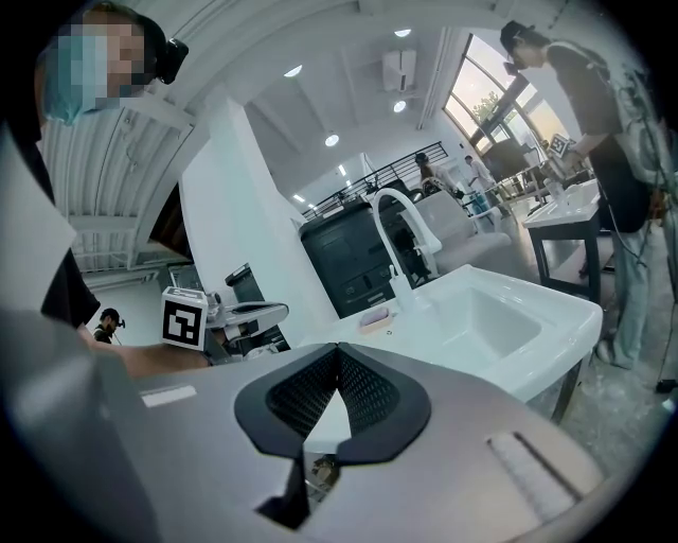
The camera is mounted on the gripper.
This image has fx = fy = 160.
[request] Compute the depth of pixel (382, 342) in camera coordinates. Measure in cm. Answer in JSON.
[reply] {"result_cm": 47.0}
[request] What distance is pixel (355, 264) from the camera at? Measure in cm. Answer in JSON.
[reply] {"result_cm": 93.4}
[request] Which is closest to the camera between pixel (329, 336) and pixel (480, 334)? Answer in JSON.
[reply] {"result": "pixel (480, 334)"}
[request] Which object lies further away from the lens, pixel (259, 232) or pixel (317, 175)? Answer in JSON.
[reply] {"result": "pixel (317, 175)"}
[request] Camera distance of pixel (300, 154)? Measure in cm. Answer in JSON.
[reply] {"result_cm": 510.4}
